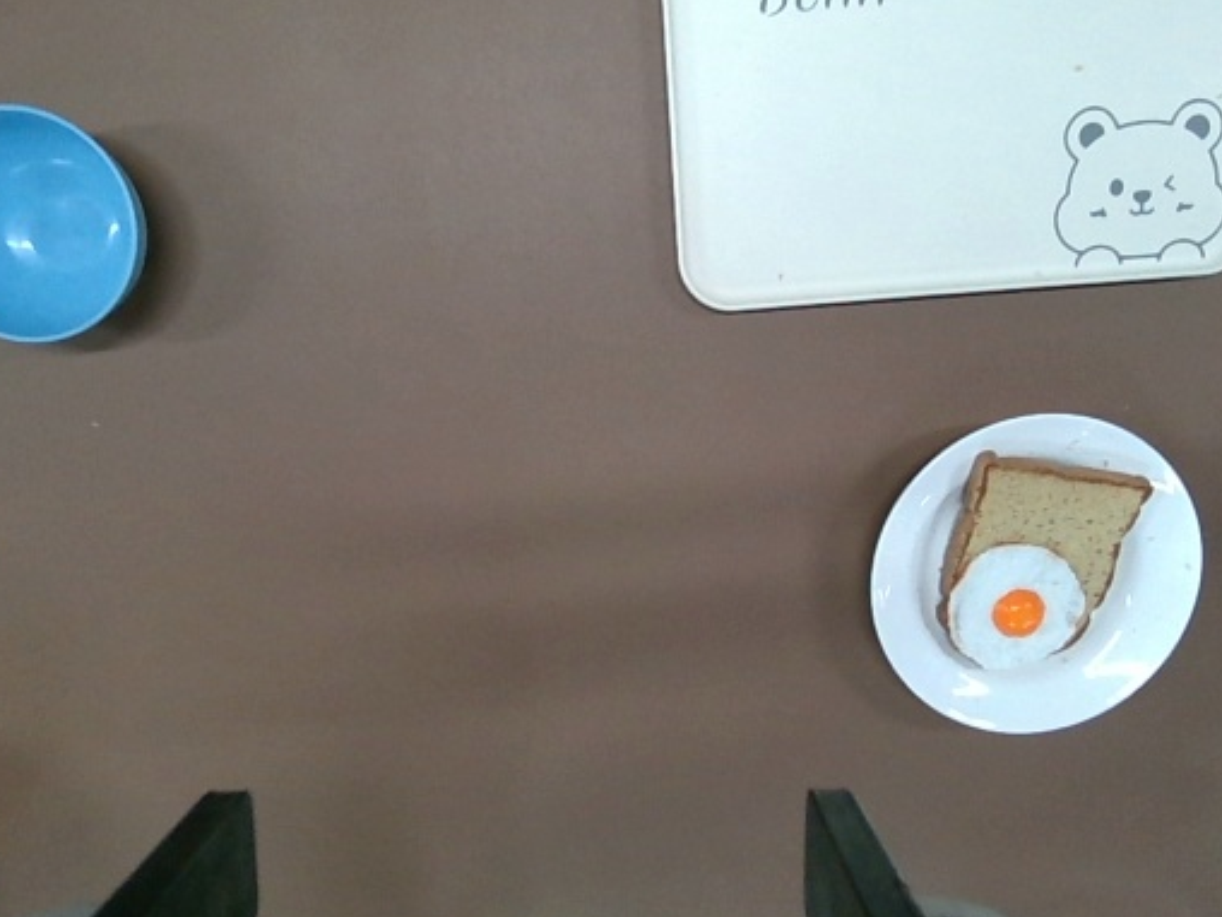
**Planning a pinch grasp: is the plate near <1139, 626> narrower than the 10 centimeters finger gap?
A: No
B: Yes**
A

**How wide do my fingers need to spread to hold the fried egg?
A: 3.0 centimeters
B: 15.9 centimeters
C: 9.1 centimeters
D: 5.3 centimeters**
C

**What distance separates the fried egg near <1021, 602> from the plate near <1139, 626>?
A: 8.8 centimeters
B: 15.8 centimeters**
A

